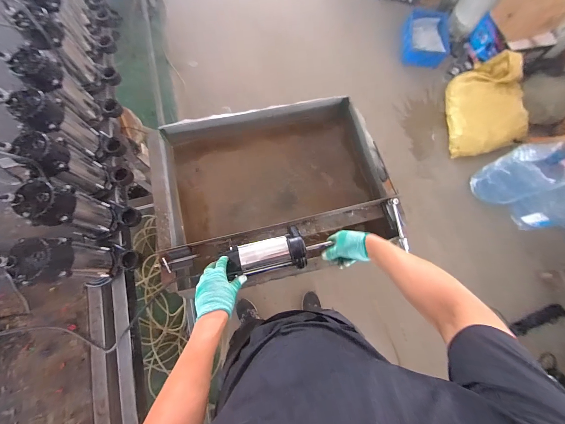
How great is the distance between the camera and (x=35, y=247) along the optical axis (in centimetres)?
49.0

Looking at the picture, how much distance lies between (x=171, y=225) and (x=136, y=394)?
445 mm

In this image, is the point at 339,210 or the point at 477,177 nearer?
the point at 339,210

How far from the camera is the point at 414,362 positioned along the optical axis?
1.255 m

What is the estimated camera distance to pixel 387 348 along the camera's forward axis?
1.329 meters

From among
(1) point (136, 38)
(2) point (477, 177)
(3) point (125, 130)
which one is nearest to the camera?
(3) point (125, 130)

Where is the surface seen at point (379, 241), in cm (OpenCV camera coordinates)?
(21.6, 6.6, 54.7)

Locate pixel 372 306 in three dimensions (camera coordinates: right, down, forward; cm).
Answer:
(50.0, 52.1, 136.3)

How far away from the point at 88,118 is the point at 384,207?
964mm

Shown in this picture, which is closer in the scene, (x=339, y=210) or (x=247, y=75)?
(x=339, y=210)

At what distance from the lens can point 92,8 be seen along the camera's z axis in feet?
2.978

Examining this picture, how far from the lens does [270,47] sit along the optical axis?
2.402m

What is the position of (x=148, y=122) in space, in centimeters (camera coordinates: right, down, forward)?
(-88.7, -59.3, 163.4)

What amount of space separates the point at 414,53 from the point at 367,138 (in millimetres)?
1430

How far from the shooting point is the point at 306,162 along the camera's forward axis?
96.8 centimetres

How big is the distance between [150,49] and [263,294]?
1.755 meters

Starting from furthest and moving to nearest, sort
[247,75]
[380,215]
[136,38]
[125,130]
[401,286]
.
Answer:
[247,75] > [136,38] > [125,130] > [380,215] > [401,286]

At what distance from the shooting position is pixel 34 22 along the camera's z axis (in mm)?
638

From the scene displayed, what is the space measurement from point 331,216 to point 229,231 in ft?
1.216

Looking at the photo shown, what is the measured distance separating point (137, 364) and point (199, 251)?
331 mm

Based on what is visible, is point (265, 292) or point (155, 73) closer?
point (265, 292)

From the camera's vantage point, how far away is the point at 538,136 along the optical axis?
4.779 ft

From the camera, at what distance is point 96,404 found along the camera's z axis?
60.3 centimetres
